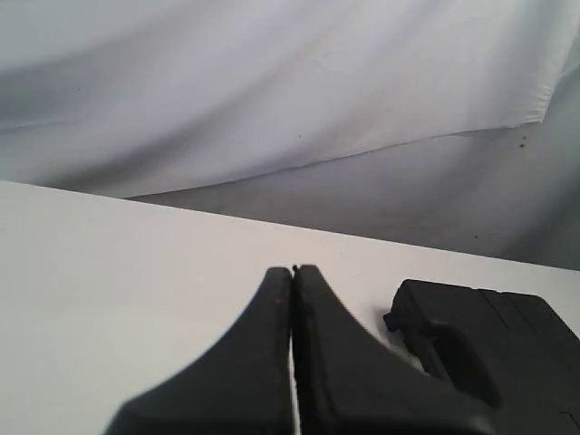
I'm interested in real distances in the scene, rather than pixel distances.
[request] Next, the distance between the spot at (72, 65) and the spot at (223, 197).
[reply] 382 mm.
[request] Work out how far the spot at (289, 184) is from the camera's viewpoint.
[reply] 986 mm.
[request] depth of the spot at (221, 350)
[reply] 75 mm.
